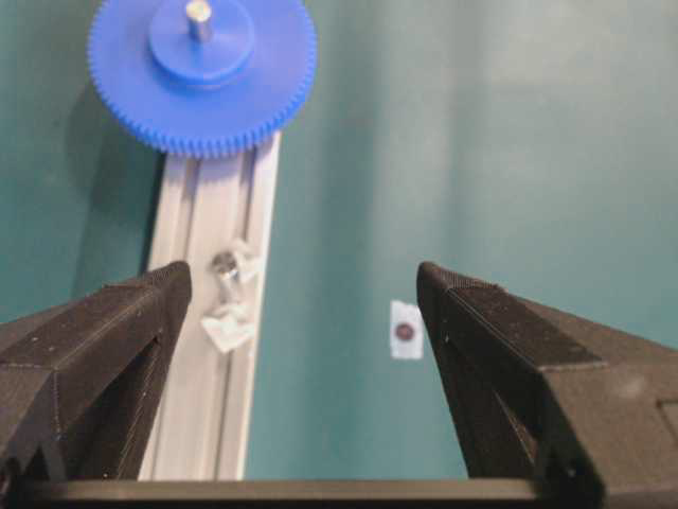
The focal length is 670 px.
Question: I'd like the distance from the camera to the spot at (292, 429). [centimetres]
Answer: 34

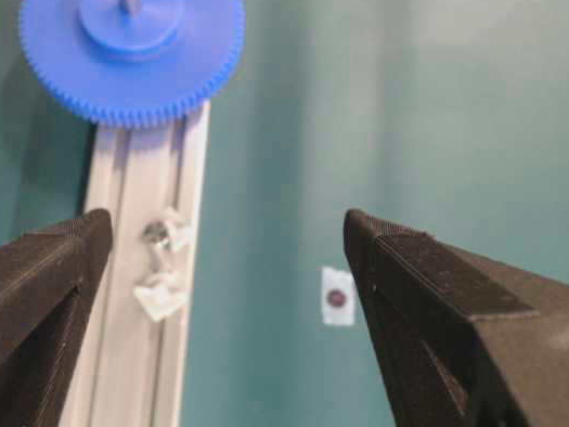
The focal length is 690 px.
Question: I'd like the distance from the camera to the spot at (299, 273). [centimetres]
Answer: 38

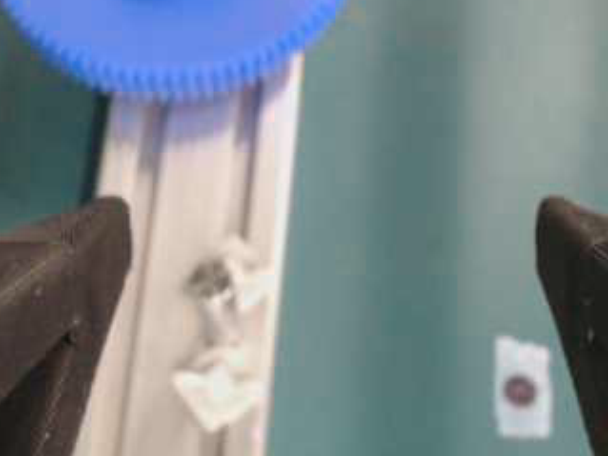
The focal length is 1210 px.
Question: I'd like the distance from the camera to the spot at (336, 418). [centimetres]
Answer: 38

